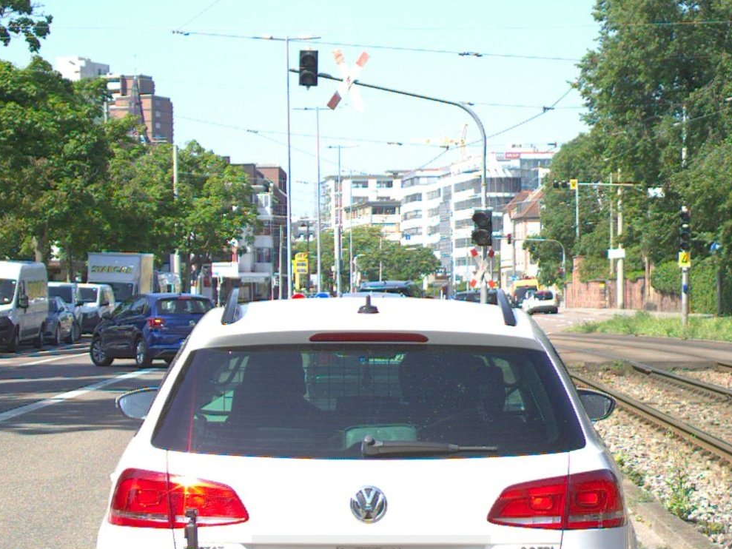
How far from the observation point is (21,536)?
15.0 metres

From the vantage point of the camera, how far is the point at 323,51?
5253cm

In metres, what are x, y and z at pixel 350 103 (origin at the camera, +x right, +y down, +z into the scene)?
(-0.32, -3.50, 52.36)

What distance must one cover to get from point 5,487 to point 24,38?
56972mm

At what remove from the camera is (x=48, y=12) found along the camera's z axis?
77.2 metres

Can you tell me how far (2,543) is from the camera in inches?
575

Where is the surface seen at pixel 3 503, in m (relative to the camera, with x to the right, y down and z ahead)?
(-2.47, 1.55, 17.33)

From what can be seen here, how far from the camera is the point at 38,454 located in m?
22.1

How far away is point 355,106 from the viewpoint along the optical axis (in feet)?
173

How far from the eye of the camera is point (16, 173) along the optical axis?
7307 cm

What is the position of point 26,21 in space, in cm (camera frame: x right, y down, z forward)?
(-998, -736, 7481)

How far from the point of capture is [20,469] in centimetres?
2027

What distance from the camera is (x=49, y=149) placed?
7936 centimetres
